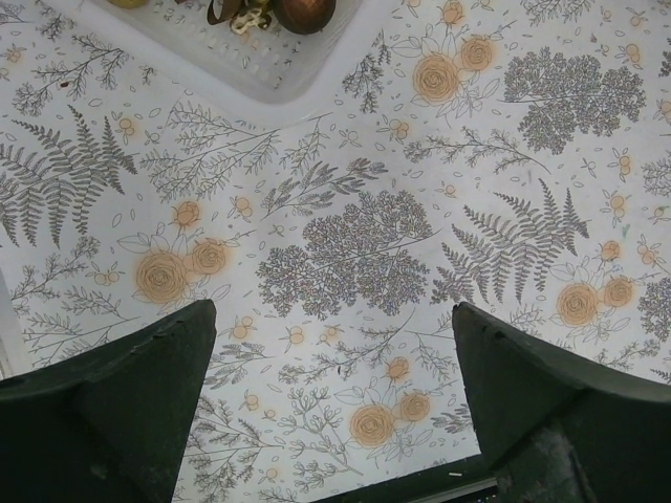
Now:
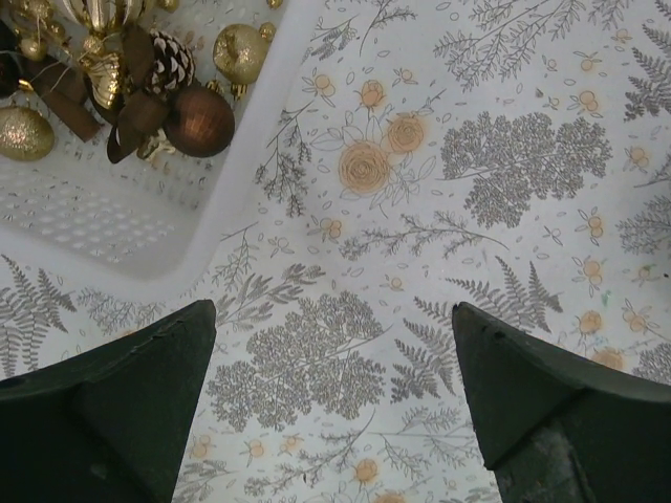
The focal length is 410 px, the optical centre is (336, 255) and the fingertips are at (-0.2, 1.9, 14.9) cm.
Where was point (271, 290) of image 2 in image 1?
[334, 180]
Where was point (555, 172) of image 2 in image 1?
[597, 111]
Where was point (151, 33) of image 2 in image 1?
out of view
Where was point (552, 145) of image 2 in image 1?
[598, 86]
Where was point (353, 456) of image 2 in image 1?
[388, 352]
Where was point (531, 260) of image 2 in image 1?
[568, 187]
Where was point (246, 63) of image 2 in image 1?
out of view
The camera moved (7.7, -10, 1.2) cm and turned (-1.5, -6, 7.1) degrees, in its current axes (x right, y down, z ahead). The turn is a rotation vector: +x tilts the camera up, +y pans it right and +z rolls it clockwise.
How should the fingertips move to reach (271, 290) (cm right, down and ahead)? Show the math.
In image 1: (334, 180)
Lens distortion: small
Corrected for the turn = (334, 180) rotated by (1.5, 6, -7.1) degrees = (367, 167)
Parallax in y = 167 − 290 = -123 px
Pixels from centre = 167 − 255 = -88 px
Depth = (focal length × move down − pixels from centre × move ahead) ÷ parallax = (410 × (-10) − (-88) × 1.2) ÷ (-123) = (-4100 − (-105.6)) ÷ (-123) = -3994.4 ÷ (-123) = 32.5 cm
Right of the camera = (x − centre x) × depth ÷ focal length = (271 − 336) × 32.5 ÷ 410 = -5.2 cm
Down from the camera = (y − centre y) × depth ÷ focal length = (290 − 255) × 32.5 ÷ 410 = 2.8 cm
Offset = (right, down, depth) − fingertips = (-5.2, 2.8, 32.5) − (-0.2, 1.9, 14.9) = (-5.0, 0.9, 17.6) cm
If I closed now, would that point be between the fingertips? no
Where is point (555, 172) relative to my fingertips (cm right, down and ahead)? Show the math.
In image 1: (597, 111)
Lens distortion: small
Corrected for the turn = (597, 111) rotated by (1.5, 6, -7.1) degrees = (642, 51)
Parallax in y = 51 − 172 = -121 px
Pixels from centre = 51 − 255 = -204 px
Depth = (focal length × move down − pixels from centre × move ahead) ÷ parallax = (410 × (-10) − (-204) × 1.2) ÷ (-121) = (-4100 − (-244.8)) ÷ (-121) = -3855.2 ÷ (-121) = 31.9 cm
Right of the camera ≈ 17.2 cm
Down from the camera ≈ -6.5 cm
Offset = (right, down, depth) − fingertips = (17.2, -6.5, 31.9) − (-0.2, 1.9, 14.9) = (17.4, -8.4, 17.0) cm
If I closed now, would that point be between the fingertips? no
